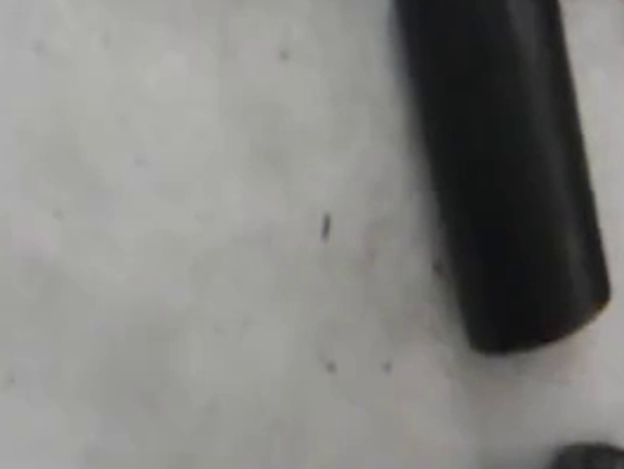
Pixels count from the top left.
what depth is the spot at pixel (571, 107) at
approximately 105 mm
what depth is the spot at pixel (425, 295) at
approximately 117 mm
what depth is the spot at pixel (481, 29) at
approximately 102 mm
what depth is the spot at pixel (340, 430) at
approximately 118 mm
